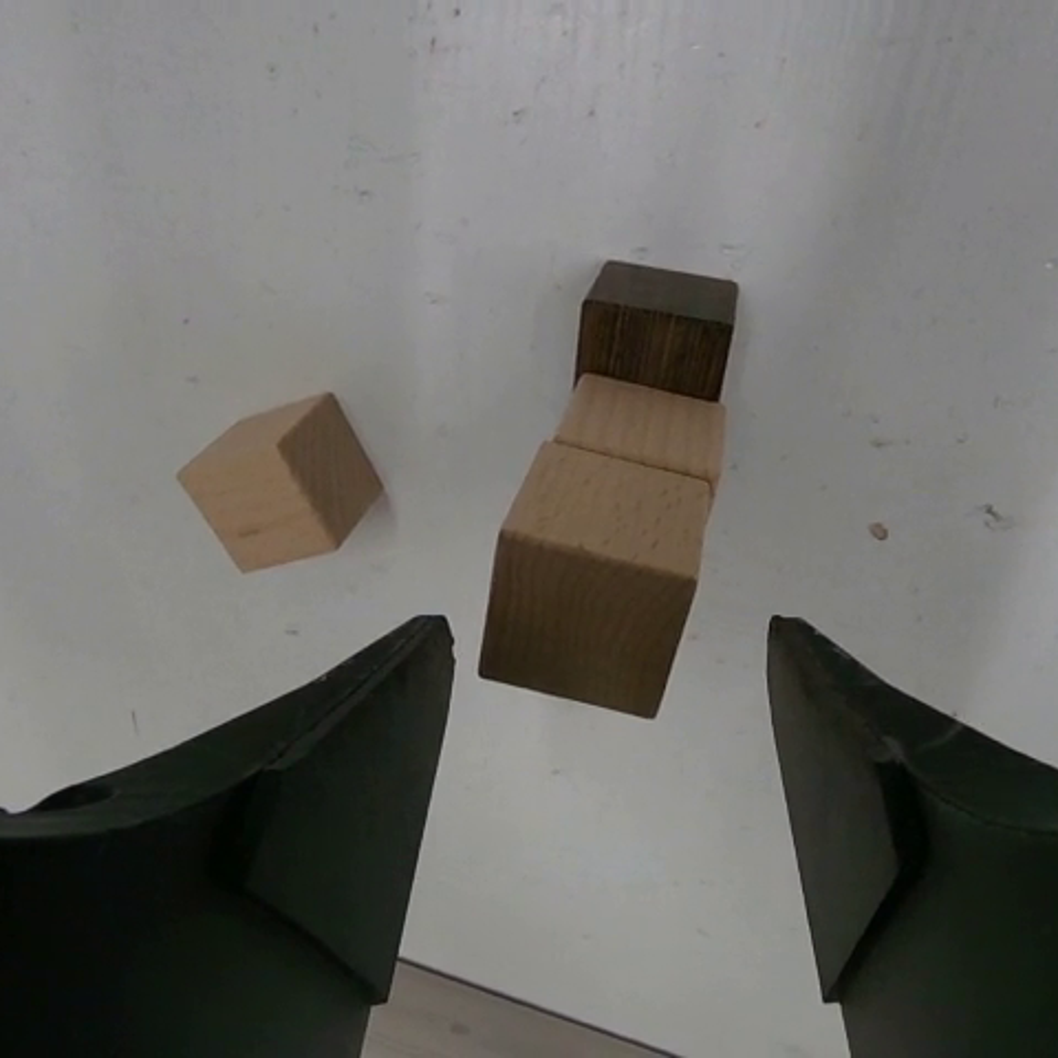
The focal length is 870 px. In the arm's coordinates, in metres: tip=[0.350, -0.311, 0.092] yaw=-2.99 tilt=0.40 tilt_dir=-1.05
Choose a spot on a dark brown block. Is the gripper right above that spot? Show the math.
Dark brown block: at (657, 329)
Going straight down, the gripper lands at: (602, 635)
Gap right in the picture ≈ 0.003 m
Gap up in the picture ≈ 0.041 m
Picture right, in the arm's axes = (cos(yaw), sin(yaw)) = (cos(-2.99), sin(-2.99)) = (-0.989, -0.151)
Picture up, in the arm's axes = (-sin(yaw), cos(yaw)) = (0.151, -0.989)
Move = gap right * picture right + gap up * picture up = 0.003 * (-0.989, -0.151) + 0.041 * (0.151, -0.989) = (0.003, -0.041) m
Target = tip + move = (0.350, -0.311) + (0.003, -0.041) = (0.353, -0.352) m
Length of the move = sqrt(0.003^2 + (-0.041)^2) = 0.041 m
Lined up (within 0.02 m)? 0.041 >= 0.02, so no
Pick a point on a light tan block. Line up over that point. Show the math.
Light tan block: at (598, 552)
Going straight down, the gripper lands at: (602, 635)
Gap right in the picture ≈ 0.003 m
Gap up in the picture ≈ 0.026 m
Picture right, in the arm's axes = (cos(yaw), sin(yaw)) = (cos(-2.99), sin(-2.99)) = (-0.989, -0.151)
Picture up, in the arm's axes = (-sin(yaw), cos(yaw)) = (0.151, -0.989)
Move = gap right * picture right + gap up * picture up = 0.003 * (-0.989, -0.151) + 0.026 * (0.151, -0.989) = (0.001, -0.026) m
Target = tip + move = (0.350, -0.311) + (0.001, -0.026) = (0.351, -0.337) m
Length of the move = sqrt(0.001^2 + (-0.026)^2) = 0.026 m
Lined up to begin with (within 0.02 m)? 0.026 >= 0.02, so no
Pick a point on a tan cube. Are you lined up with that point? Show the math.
Tan cube: at (285, 486)
Going straight down, the gripper lands at: (602, 635)
Gap right in the picture ≈ -0.082 m
Gap up in the picture ≈ 0.002 m
Picture right, in the arm's axes = (cos(yaw), sin(yaw)) = (cos(-2.99), sin(-2.99)) = (-0.989, -0.151)
Picture up, in the arm's axes = (-sin(yaw), cos(yaw)) = (0.151, -0.989)
Move = gap right * picture right + gap up * picture up = -0.082 * (-0.989, -0.151) + 0.002 * (0.151, -0.989) = (0.081, 0.010) m
Target = tip + move = (0.350, -0.311) + (0.081, 0.010) = (0.431, -0.301) m
Length of the move = sqrt(0.081^2 + 0.010^2) = 0.082 m
Lined up (within 0.02 m)? 0.082 >= 0.02, so no
